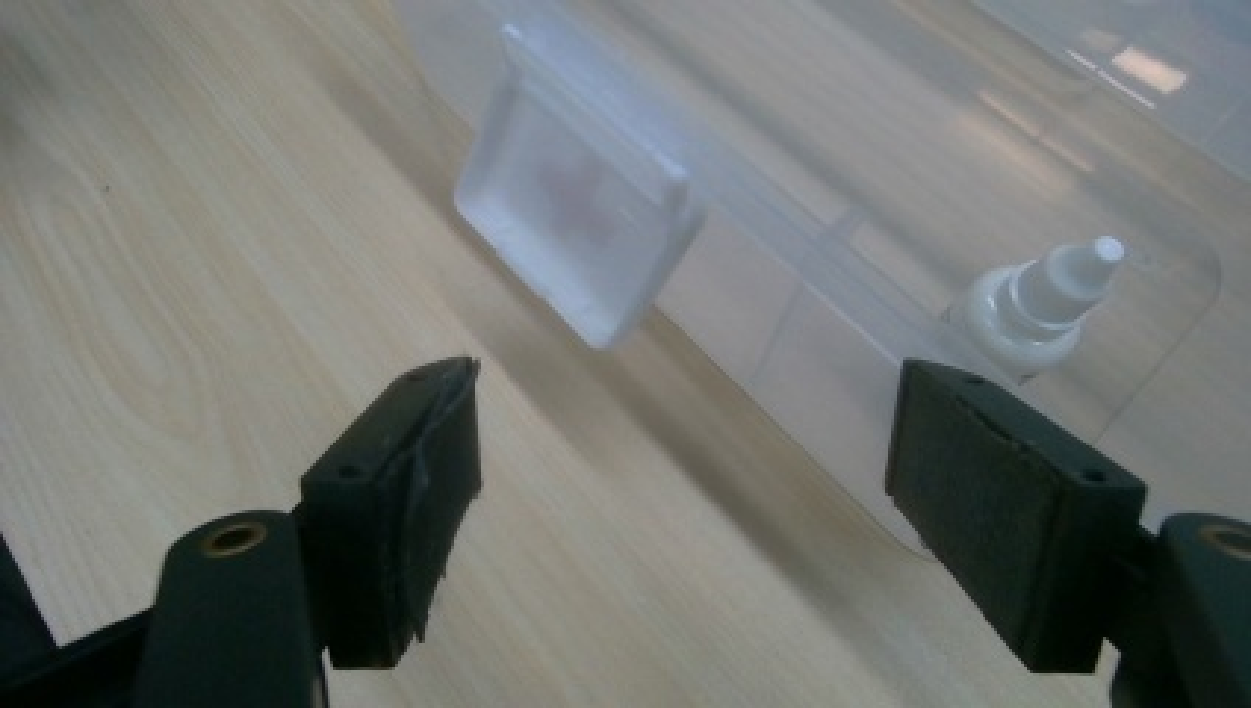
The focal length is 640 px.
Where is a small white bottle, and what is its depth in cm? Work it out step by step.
Location: (1022, 308)
Edge pixels: (986, 354), (1103, 237)
Span in pixels = √((1103 - 986)² + (354 - 237)²) = 165 px
Real span ≈ 4.0 cm
Depth = focal length × real span / span in pixels = 640 × 4.0 / 165 = 15.5 cm
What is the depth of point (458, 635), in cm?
19.4
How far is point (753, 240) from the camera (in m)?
0.155
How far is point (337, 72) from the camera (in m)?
0.274
